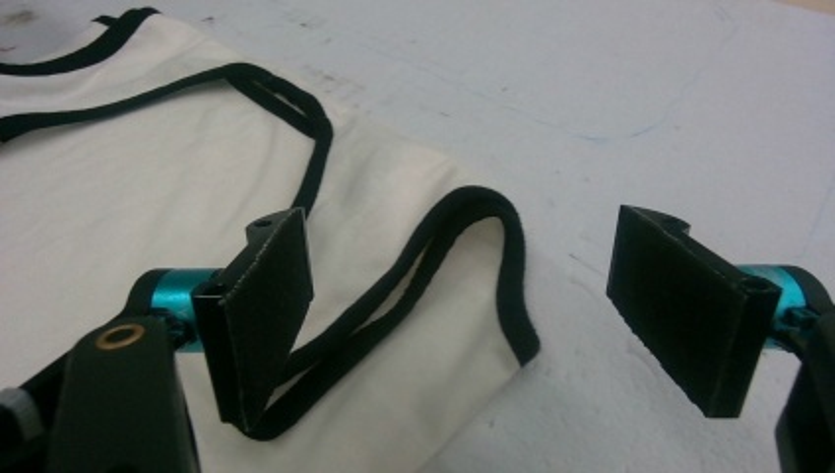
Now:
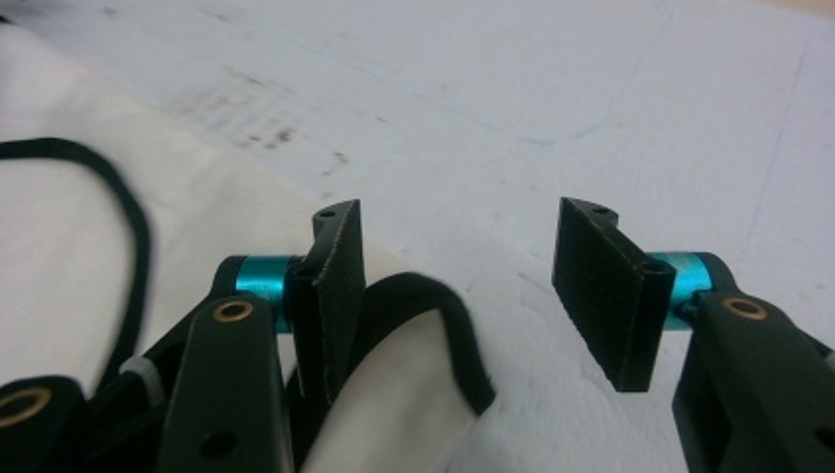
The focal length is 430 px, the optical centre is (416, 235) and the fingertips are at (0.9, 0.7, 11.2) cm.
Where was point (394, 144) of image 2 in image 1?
[454, 136]
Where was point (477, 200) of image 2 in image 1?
[532, 187]
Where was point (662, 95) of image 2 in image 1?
[722, 102]
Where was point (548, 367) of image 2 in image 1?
[595, 338]
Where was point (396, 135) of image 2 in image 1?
[456, 128]
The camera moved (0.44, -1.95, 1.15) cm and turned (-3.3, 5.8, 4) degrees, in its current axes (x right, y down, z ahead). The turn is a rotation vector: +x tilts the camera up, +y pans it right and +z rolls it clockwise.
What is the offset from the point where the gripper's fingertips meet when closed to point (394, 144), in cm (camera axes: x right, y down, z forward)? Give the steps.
Same point in image 1: (454, 136)
Lens distortion: small
Without the rotation = (454, 136) rotated by (3.3, -5.8, -4) degrees = (403, 109)
Disparity in y = 109 - 144 = -35 px
Pixels from centre = 109 - 235 = -126 px
Depth = (focal length * move down - pixels from centre * move ahead) / disparity = (430 * (-1.95) - (-126) * 1.15) / (-35) = (-838.5 - (-144.9)) / (-35) = -693.6 / (-35) = 19.8 cm
Right of the camera = (x - centre x) * depth / focal length = (394 - 416) * 19.8 / 430 = -1.0 cm
Down from the camera = (y - centre y) * depth / focal length = (144 - 235) * 19.8 / 430 = -4.2 cm
Offset = (right, down, depth) - fingertips = (-1.0, -4.2, 19.8) - (0.9, 0.7, 11.2) = (-1.9, -4.9, 8.6) cm
Would closing now pinch that exact spot? no
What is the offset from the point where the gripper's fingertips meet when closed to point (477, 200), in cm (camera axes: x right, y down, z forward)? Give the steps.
Same point in image 1: (532, 187)
Lens distortion: small
Without the rotation = (532, 187) rotated by (3.3, -5.8, -4) degrees = (483, 157)
Disparity in y = 157 - 200 = -43 px
Pixels from centre = 157 - 235 = -78 px
Depth = (focal length * move down - pixels from centre * move ahead) / disparity = (430 * (-1.95) - (-78) * 1.15) / (-43) = (-838.5 - (-89.7)) / (-43) = -748.8 / (-43) = 17.4 cm
Right of the camera = (x - centre x) * depth / focal length = (477 - 416) * 17.4 / 430 = 2.5 cm
Down from the camera = (y - centre y) * depth / focal length = (200 - 235) * 17.4 / 430 = -1.4 cm
Offset = (right, down, depth) - fingertips = (2.5, -1.4, 17.4) - (0.9, 0.7, 11.2) = (1.6, -2.1, 6.2) cm
Would closing now pinch that exact spot? no
